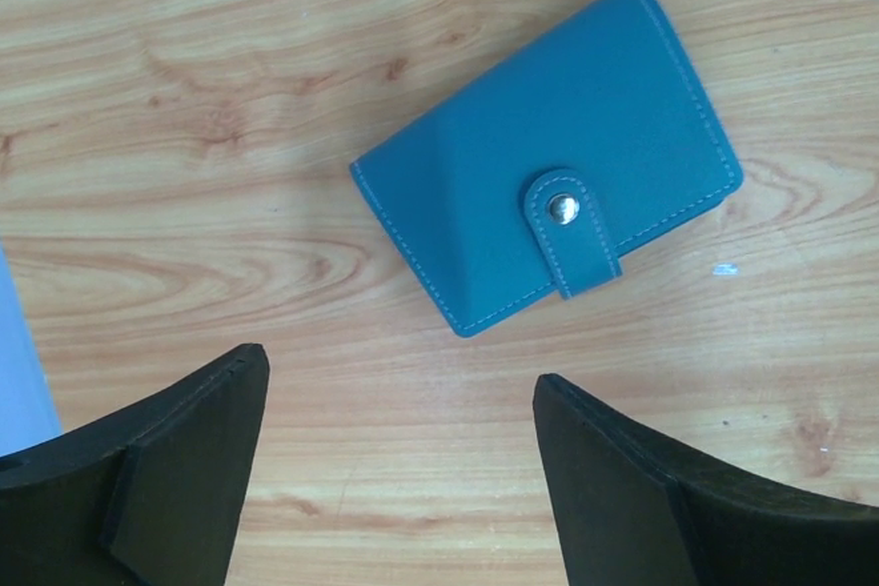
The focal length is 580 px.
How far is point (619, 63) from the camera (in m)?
0.168
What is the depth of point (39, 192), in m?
0.231
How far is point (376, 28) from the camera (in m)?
0.194
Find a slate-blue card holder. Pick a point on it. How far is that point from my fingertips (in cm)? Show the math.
Where the fingertips would meet: at (391, 377), depth ≈ 14.9 cm
Slate-blue card holder: at (569, 159), depth ≈ 17.8 cm
Forward = object depth - fingertip depth = 17.8 - 14.9 = 2.9 cm
Right of the fingertips ≈ 5.5 cm
Down from the fingertips ≈ -6.4 cm
Total distance = √(forward² + right² + down²) = √(2.9² + 5.5² + (-6.4)²) = 8.9 cm
